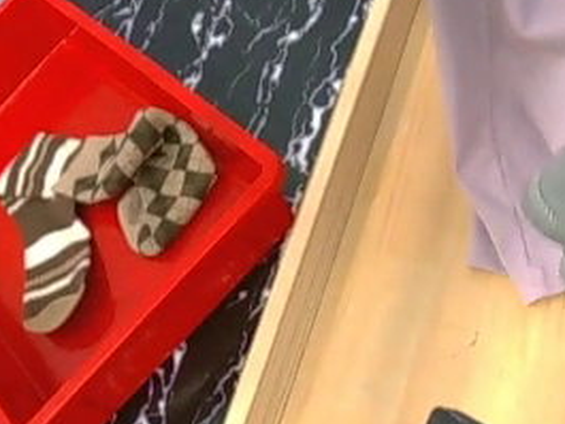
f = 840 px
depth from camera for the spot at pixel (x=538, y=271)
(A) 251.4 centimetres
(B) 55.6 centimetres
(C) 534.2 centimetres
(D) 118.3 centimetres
(B)

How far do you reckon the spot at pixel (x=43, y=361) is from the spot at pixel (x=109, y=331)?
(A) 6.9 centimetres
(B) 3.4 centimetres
(A)

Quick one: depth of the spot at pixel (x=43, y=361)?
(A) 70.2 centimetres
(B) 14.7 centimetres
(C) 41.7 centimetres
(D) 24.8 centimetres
(A)

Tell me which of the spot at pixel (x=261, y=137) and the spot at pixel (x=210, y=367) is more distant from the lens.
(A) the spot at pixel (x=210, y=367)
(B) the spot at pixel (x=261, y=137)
(B)

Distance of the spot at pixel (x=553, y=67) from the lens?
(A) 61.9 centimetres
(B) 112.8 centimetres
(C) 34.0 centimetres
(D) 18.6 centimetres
(A)

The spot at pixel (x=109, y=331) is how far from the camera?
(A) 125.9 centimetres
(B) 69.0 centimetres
(B)

